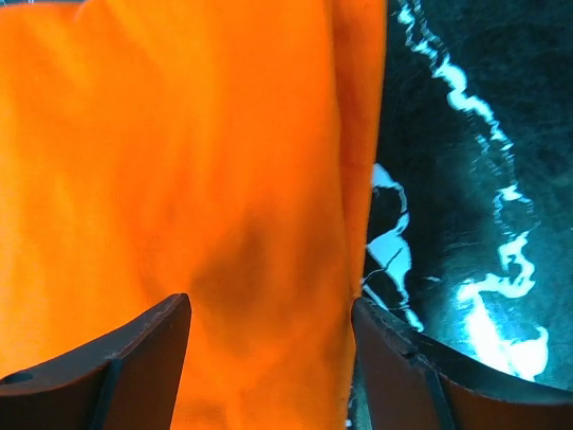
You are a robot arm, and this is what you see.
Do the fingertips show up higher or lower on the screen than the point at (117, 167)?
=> lower
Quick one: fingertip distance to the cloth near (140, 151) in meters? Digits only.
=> 0.075
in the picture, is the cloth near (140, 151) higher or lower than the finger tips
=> higher
